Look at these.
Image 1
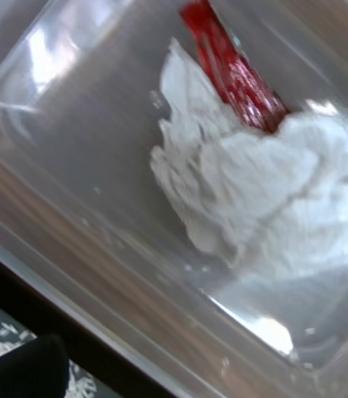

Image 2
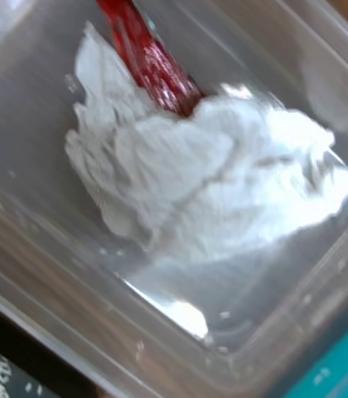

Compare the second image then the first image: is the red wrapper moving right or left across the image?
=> Right
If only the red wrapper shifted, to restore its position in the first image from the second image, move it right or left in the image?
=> Right
